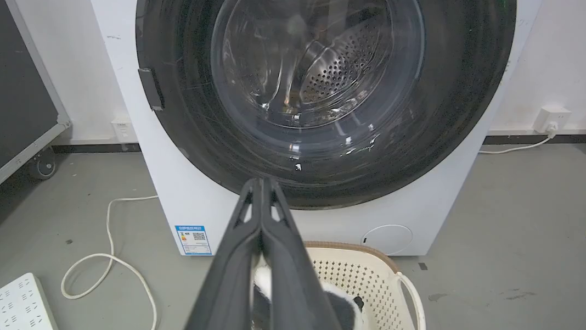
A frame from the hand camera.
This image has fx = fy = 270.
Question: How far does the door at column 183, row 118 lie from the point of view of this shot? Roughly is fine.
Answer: Approx. 0.41 m

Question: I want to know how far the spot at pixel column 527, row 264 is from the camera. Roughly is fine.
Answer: Approx. 0.69 m

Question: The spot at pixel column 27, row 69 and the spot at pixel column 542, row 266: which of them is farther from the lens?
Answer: The spot at pixel column 27, row 69

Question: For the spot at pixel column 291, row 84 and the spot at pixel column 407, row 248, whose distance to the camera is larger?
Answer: The spot at pixel column 407, row 248

